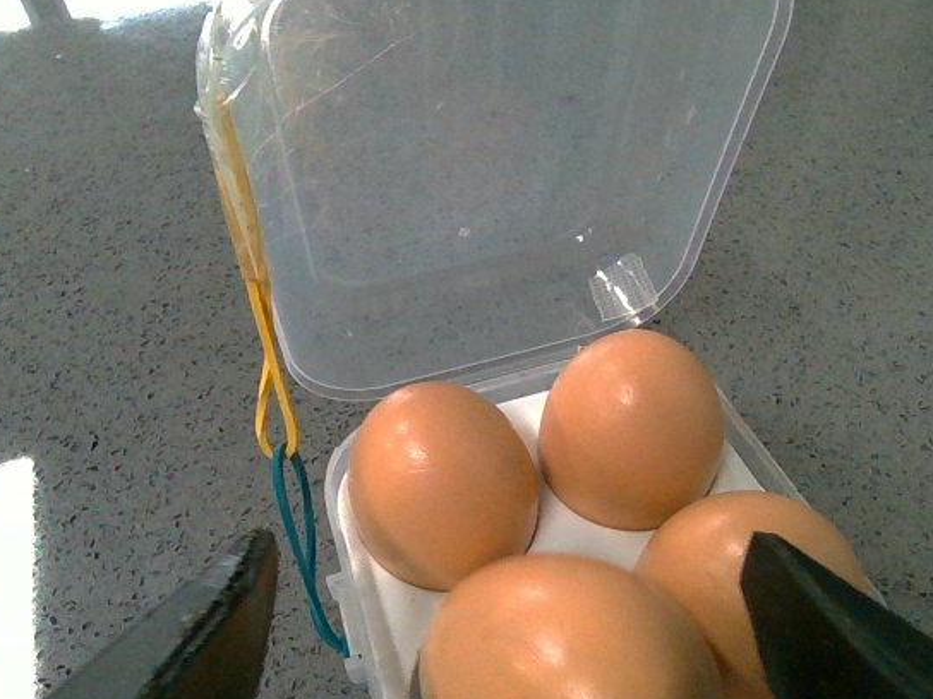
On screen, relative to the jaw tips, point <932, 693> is lower.
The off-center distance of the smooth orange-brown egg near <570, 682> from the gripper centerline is 11 mm right.
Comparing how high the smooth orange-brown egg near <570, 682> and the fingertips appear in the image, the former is lower.
